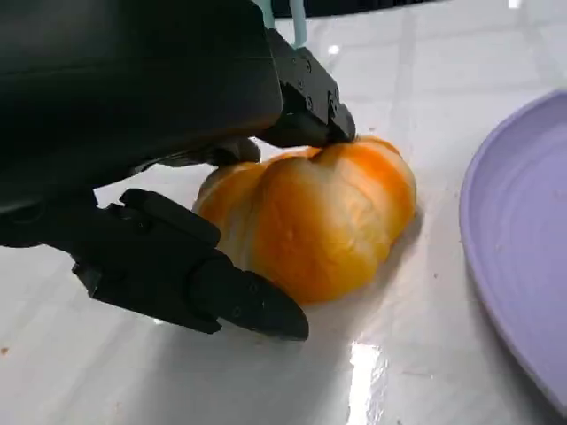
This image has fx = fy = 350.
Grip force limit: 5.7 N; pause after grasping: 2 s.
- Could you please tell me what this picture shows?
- A black robotic gripper is closing around a golden-brown bread roll on a shiny white surface, with part of a purple dish at the right.
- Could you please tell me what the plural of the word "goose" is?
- The plural of "goose" is "geese".
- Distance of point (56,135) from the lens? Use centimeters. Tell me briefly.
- From where the picture was taken, point (56,135) is about 5.4 cm away.
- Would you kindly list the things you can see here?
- I can see a black gripper, a bread roll, a purple plate or bowl and a white surface.
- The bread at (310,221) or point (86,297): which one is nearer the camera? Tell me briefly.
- Depth-wise, of the bread at (310,221) and point (86,297), the nearer is the bread at (310,221).
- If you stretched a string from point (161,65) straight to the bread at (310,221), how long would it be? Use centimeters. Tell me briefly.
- From point (161,65) to the bread at (310,221) it is 7.7 cm.
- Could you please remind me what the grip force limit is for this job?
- The grip force limit is 5.7 N.
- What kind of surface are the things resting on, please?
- A glossy white tabletop.
